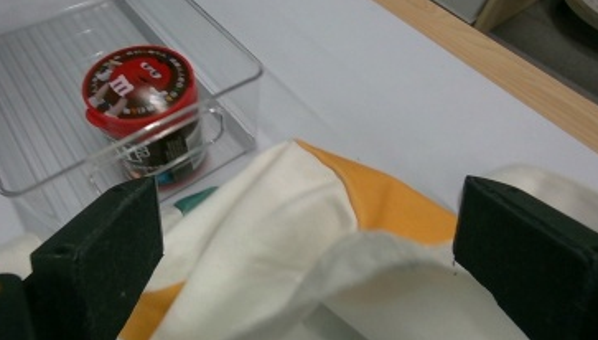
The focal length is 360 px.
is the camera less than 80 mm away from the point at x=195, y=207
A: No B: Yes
A

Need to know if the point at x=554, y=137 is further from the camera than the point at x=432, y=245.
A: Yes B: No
A

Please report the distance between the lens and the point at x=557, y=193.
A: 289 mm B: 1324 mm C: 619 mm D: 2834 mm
A

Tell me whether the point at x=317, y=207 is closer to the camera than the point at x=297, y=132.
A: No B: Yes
B

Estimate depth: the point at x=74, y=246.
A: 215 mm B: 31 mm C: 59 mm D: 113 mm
C

